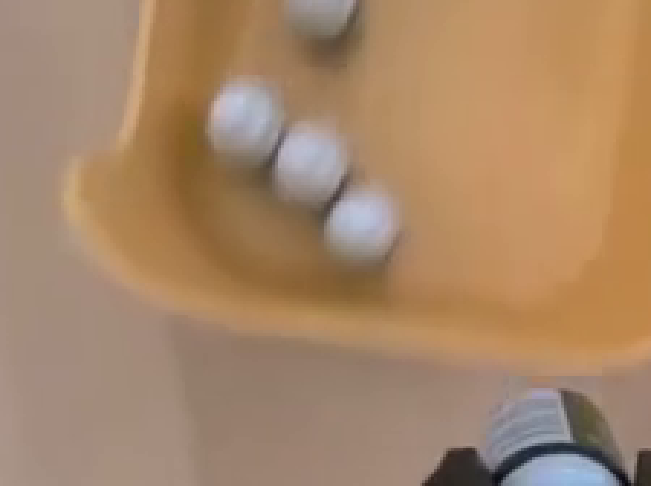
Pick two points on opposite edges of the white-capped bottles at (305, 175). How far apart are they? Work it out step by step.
Physical size ≈ 2.0 cm
Endpoints: (291, 204), (328, 132)
Size in pixels = √((328 - 291)² + (204 - 132)²) = 81 px
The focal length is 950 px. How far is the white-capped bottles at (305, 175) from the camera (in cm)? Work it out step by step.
Distance from the camera = focal length × physical size / size in pixels = 950 × 2.0 / 81 = 23.5 cm
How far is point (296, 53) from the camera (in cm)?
27.1
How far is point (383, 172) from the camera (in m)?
0.274
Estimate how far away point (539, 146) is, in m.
0.279
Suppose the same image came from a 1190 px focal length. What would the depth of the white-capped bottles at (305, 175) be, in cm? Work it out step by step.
Distance from the camera = focal length × physical size / size in pixels = 1190 × 2.0 / 81 = 29.4 cm
